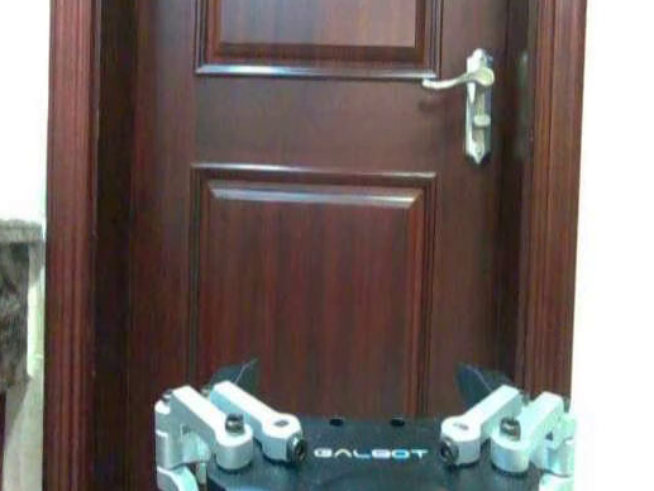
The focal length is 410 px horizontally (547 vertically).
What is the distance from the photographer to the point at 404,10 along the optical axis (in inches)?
29.27

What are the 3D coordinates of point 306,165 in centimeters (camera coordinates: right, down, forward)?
(-3.7, -11.2, 76.5)

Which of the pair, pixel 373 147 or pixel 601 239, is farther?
pixel 373 147

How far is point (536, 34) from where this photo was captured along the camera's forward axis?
2.037ft

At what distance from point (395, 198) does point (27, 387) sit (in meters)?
0.678

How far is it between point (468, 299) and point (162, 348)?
0.580 m

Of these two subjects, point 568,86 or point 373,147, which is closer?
point 568,86

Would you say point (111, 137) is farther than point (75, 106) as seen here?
Yes

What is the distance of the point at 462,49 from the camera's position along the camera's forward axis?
0.734 metres

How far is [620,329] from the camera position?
0.618 metres

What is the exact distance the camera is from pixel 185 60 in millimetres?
783

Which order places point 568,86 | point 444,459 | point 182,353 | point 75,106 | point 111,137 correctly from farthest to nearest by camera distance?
1. point 182,353
2. point 111,137
3. point 75,106
4. point 568,86
5. point 444,459

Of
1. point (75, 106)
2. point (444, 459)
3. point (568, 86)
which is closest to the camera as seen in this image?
point (444, 459)

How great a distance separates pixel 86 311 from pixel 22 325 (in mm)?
103

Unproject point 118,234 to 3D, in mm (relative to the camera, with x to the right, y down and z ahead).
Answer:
(-379, -15, 753)

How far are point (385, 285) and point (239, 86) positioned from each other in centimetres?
39.0

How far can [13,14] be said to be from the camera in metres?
0.705

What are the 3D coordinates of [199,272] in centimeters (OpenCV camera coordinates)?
(-24.3, 3.9, 78.8)

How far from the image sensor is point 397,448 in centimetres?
12.8

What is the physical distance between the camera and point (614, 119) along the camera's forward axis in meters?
0.615

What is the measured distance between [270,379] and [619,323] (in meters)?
0.588

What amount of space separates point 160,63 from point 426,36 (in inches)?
19.85

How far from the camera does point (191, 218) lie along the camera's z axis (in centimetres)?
78.7
